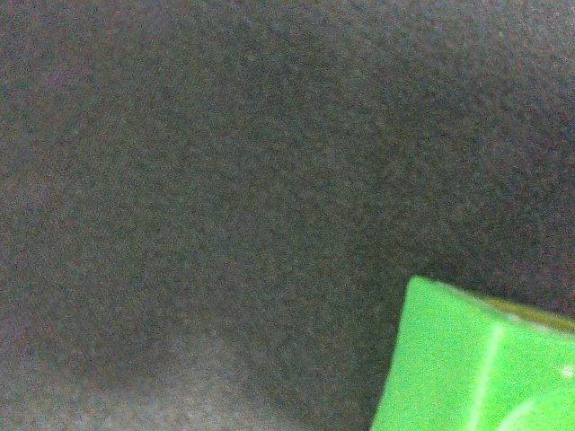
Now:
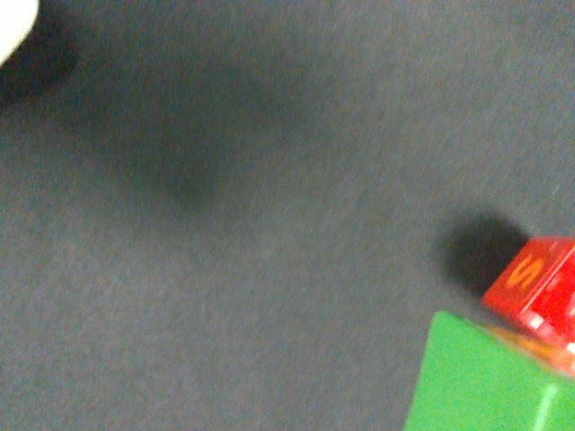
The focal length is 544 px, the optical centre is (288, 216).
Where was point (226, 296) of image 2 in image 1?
[266, 204]
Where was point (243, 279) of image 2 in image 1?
[301, 158]
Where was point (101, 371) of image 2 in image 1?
out of view
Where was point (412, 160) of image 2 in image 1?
out of view
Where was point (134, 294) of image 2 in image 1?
[41, 219]
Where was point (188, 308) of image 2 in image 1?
[175, 241]
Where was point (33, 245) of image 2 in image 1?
out of view
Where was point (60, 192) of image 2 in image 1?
out of view
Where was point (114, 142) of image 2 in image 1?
out of view
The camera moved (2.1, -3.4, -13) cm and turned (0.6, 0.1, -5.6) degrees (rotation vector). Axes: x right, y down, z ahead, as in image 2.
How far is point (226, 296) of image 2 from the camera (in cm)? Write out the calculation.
In image 1: (266, 204)
Lens distortion: small
With the camera's turn undone = (266, 204) rotated by (-0.6, -0.1, 5.6) degrees = (266, 208)
Disparity in y = 208 - 296 = -88 px
Pixels from centre = 208 - 216 = -8 px
Depth = (focal length · move down - pixels from centre · move ahead) / disparity = (544 · (-3.4) - (-8) · (-13)) / (-88) = (-1849.6 - 104) / (-88) = -1953.6 / (-88) = 22.2 cm
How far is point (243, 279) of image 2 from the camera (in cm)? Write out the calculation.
In image 1: (301, 158)
Lens distortion: small
With the camera's turn undone = (301, 158) rotated by (-0.6, -0.1, 5.6) degrees = (305, 165)
Disparity in y = 165 - 279 = -114 px
Pixels from centre = 165 - 216 = -51 px
Depth = (focal length · move down - pixels from centre · move ahead) / disparity = (544 · (-3.4) - (-51) · (-13)) / (-114) = (-1849.6 - 663) / (-114) = -2512.6 / (-114) = 22.0 cm
